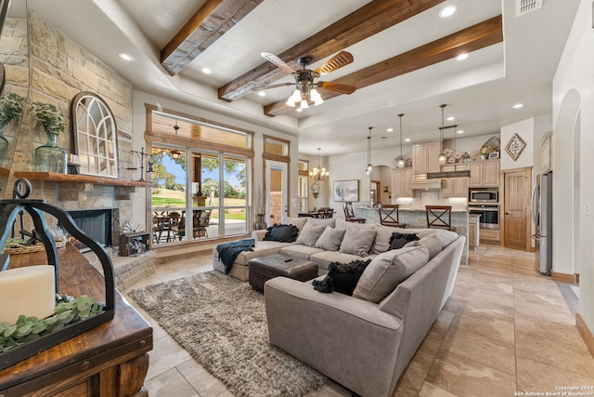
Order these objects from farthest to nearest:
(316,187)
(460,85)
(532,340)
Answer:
(316,187)
(460,85)
(532,340)

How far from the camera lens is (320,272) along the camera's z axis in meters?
3.50

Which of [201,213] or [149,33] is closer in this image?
[149,33]

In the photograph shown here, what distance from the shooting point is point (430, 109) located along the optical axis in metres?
5.12

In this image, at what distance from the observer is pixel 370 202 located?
9516 millimetres

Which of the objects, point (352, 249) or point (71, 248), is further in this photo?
point (352, 249)

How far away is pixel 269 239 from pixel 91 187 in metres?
2.74

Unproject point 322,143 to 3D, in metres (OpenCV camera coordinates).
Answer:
(0.88, -1.88, 8.54)

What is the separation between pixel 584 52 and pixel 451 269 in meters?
2.40

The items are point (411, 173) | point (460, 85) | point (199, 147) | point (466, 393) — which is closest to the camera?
point (466, 393)

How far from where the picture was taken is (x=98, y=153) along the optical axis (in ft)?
11.3

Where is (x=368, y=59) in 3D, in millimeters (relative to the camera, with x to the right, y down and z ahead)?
(1098, -2139, 3846)

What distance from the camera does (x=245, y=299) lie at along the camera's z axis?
3.04 m

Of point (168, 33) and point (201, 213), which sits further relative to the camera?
point (201, 213)

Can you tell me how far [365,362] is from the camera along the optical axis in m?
1.51

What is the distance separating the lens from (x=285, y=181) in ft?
23.5

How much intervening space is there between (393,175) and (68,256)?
8.64m

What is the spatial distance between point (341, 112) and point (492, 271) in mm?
4271

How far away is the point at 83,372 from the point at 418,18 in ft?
13.0

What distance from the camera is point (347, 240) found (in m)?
3.73

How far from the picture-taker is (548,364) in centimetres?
193

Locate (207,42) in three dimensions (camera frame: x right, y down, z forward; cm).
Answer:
(-112, -194, 310)

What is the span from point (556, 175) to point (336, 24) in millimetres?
3940
